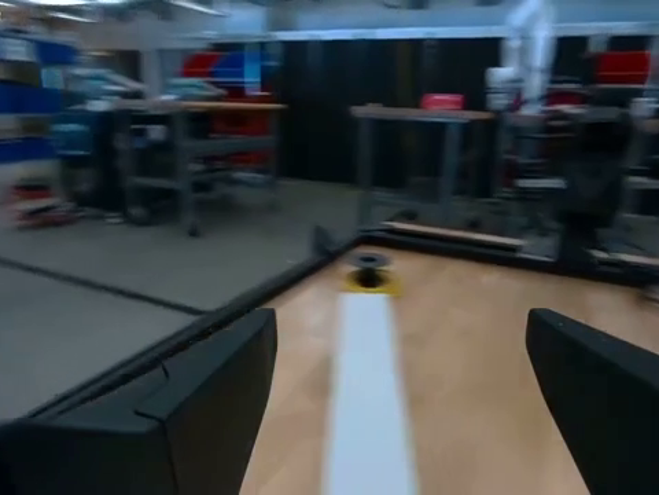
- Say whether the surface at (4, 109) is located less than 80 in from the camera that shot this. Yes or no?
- No.
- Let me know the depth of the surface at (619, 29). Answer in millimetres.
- Somewhere near 2993 mm.
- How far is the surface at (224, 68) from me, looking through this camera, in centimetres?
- Maybe 377 cm.
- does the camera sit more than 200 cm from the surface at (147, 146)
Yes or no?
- Yes.
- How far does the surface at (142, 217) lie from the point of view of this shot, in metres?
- Estimated at 3.21 m.
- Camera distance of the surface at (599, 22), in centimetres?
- Maybe 301 cm.
